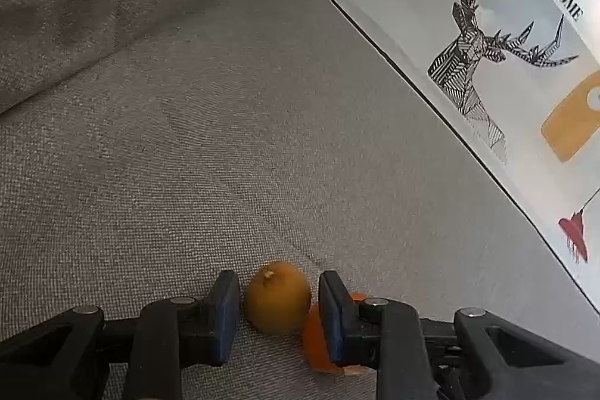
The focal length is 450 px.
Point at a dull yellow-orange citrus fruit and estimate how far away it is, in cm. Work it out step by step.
Location: (280, 292)
Endpoints: (265, 333), (290, 264)
Size in pixels = √((290 − 265)² + (333 − 264)²) = 73 px
Physical size ≈ 2.9 cm
Distance = focal length × physical size / size in pixels = 450 × 2.9 / 73 = 17.9 cm
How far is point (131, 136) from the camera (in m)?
0.166
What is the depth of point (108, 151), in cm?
15.6
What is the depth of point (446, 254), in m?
0.279
